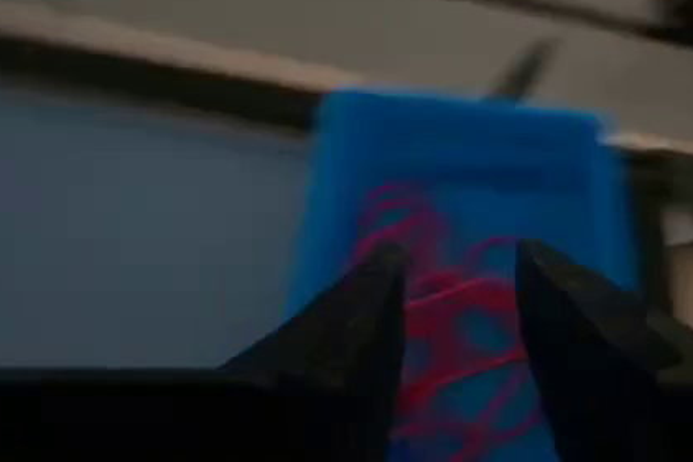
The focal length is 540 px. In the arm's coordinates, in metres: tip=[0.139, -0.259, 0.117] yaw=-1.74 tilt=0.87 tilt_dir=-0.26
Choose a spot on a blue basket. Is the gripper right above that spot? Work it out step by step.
Blue basket: pixel (514, 168)
Spot straight below the gripper: (408, 365)
Gap right in the picture ~ 0.045 m
Gap up in the picture ~ 0.082 m
Picture right, in the arm's axes = (cos(yaw), sin(yaw)) = (cos(-1.74), sin(-1.74)) = (-0.168, -0.986)
Picture up, in the arm's axes = (-sin(yaw), cos(yaw)) = (0.986, -0.168)
Move = gap right * picture right + gap up * picture up = 0.045 * (-0.168, -0.986) + 0.082 * (0.986, -0.168) = (0.073, -0.058) m
Goal = tip + move = (0.139, -0.259) + (0.073, -0.058) = (0.212, -0.317) m
Length of the move = sqrt(0.073**2 + (-0.058)**2) = 0.093 m
Lined up (within 0.02 m)? 0.093 >= 0.02, so no
